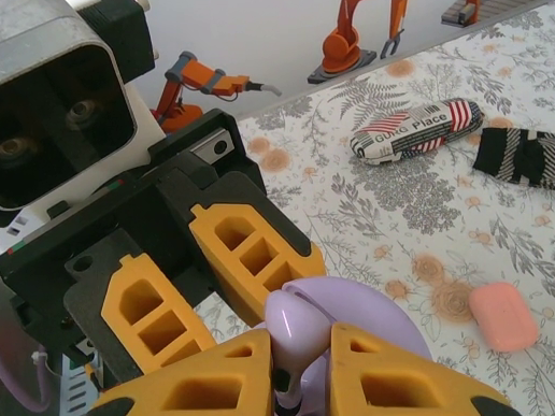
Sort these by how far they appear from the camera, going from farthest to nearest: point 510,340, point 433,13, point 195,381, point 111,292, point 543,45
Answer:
point 433,13, point 543,45, point 510,340, point 111,292, point 195,381

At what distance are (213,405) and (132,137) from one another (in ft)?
0.27

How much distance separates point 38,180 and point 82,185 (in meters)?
0.04

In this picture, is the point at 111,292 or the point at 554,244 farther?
the point at 554,244

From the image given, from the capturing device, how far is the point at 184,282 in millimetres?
174

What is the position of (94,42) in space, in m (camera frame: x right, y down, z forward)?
(-0.041, -0.037, 0.095)

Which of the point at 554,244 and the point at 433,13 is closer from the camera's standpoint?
the point at 554,244

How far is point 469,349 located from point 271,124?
0.39m

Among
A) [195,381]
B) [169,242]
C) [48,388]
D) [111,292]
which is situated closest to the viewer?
[195,381]

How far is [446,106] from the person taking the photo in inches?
19.79

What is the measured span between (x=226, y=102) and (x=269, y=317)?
0.64m

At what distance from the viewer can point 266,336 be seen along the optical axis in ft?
0.28

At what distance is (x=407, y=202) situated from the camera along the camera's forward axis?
1.558ft

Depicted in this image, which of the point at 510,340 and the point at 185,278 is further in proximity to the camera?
the point at 510,340

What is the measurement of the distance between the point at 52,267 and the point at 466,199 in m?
0.43

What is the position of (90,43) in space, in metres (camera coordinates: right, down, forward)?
(-0.041, -0.037, 0.095)

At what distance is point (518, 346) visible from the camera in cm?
34.8

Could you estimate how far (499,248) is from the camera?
41.7cm

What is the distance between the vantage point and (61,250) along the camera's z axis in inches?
5.39

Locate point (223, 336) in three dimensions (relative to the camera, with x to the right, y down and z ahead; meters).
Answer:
(-0.054, 0.130, 0.434)

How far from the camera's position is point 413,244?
0.44 m

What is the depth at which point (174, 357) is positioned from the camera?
116mm

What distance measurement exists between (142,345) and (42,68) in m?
0.07
